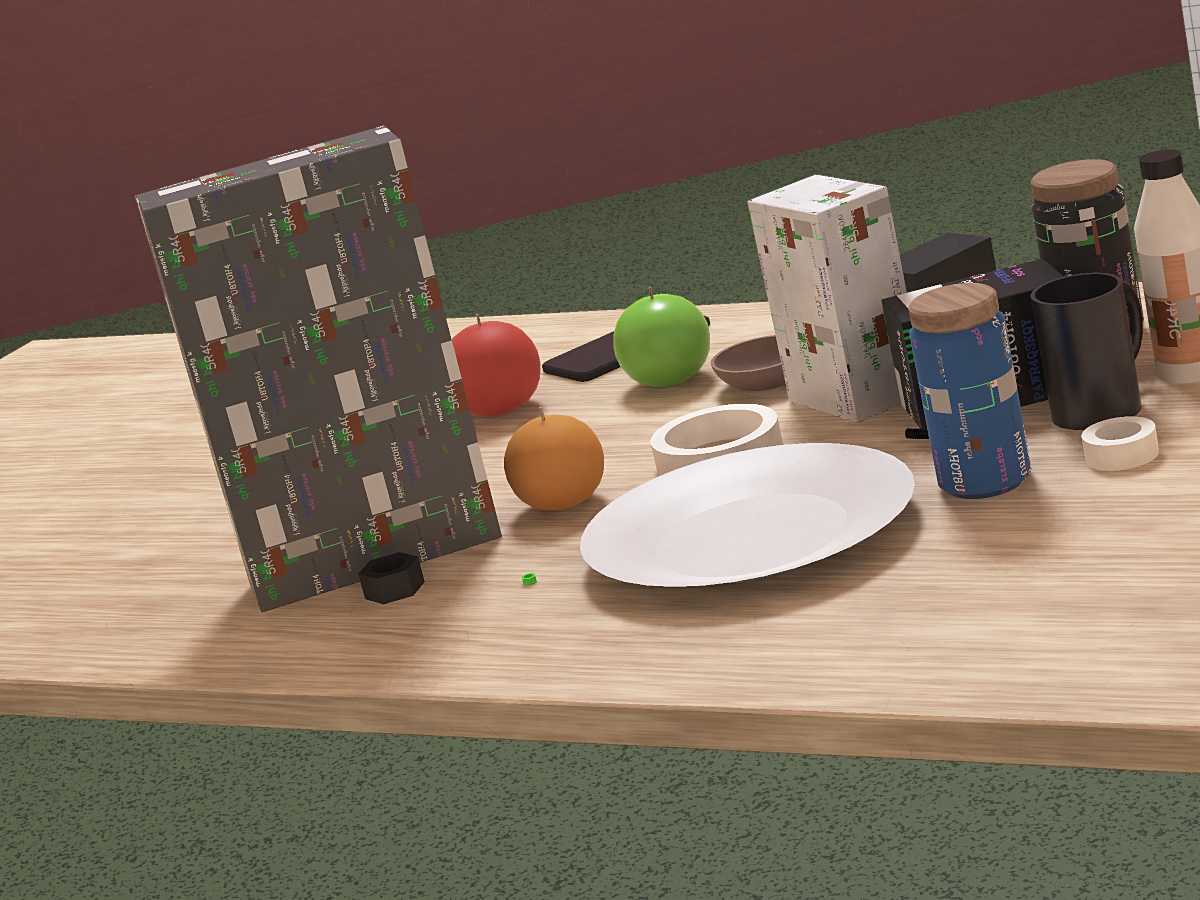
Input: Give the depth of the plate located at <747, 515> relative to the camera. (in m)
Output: Roughly 1.78 m from the viewpoint.
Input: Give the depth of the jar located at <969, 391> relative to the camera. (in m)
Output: Roughly 1.69 m from the viewpoint.
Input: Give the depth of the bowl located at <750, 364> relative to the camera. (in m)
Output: Roughly 2.07 m from the viewpoint.
